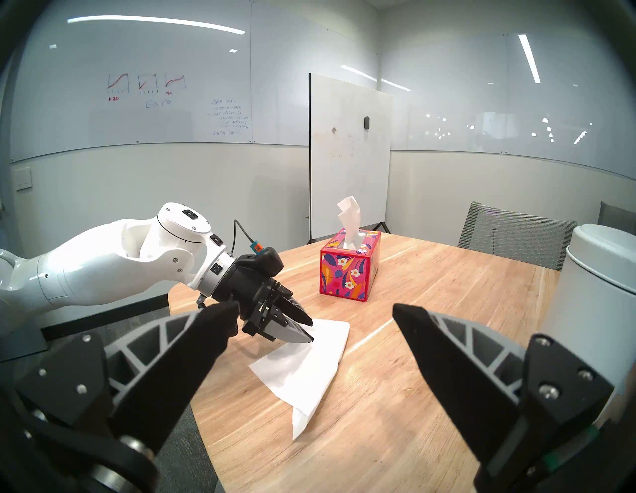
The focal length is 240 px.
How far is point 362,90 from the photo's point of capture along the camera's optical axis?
88.35 inches

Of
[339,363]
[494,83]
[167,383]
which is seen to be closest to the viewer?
[167,383]

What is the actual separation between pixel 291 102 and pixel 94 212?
1767 mm

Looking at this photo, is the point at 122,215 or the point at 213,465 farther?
the point at 122,215

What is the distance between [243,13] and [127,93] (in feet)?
3.598

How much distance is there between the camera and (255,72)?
5.914 feet

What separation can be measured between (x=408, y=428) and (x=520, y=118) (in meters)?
2.748

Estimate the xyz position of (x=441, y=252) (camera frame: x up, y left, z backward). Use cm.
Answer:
(-4.3, -48.9, -89.8)

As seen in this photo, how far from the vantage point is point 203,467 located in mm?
783

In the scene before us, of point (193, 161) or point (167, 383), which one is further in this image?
point (193, 161)

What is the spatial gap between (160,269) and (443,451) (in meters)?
0.436

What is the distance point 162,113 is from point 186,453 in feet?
6.314

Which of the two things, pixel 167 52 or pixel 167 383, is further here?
pixel 167 52

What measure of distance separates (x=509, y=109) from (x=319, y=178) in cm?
192.0

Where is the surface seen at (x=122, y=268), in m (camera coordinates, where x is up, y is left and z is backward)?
(-0.036, 0.249, -0.284)

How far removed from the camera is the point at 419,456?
0.792ft

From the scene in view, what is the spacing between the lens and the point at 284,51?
190.8cm

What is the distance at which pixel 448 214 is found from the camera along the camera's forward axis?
260.0 cm

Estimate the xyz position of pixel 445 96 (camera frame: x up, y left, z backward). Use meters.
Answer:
(1.530, -1.386, -2.317)

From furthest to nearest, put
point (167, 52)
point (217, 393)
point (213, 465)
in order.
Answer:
1. point (167, 52)
2. point (217, 393)
3. point (213, 465)

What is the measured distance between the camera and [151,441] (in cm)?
5.4

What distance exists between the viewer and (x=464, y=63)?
6.796ft

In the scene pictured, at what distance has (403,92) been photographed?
264.0 centimetres
